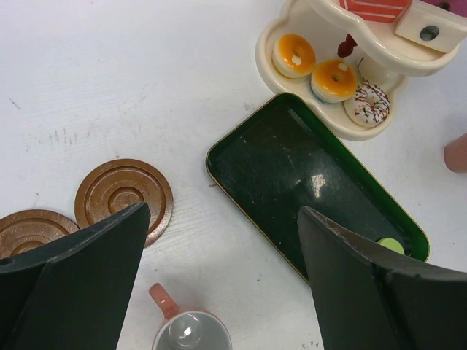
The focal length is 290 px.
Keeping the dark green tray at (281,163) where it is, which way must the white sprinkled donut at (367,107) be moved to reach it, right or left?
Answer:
left
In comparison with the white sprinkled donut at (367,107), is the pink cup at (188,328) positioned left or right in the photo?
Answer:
left
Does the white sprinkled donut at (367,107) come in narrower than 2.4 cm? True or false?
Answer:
false
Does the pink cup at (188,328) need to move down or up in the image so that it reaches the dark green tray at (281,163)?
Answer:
up
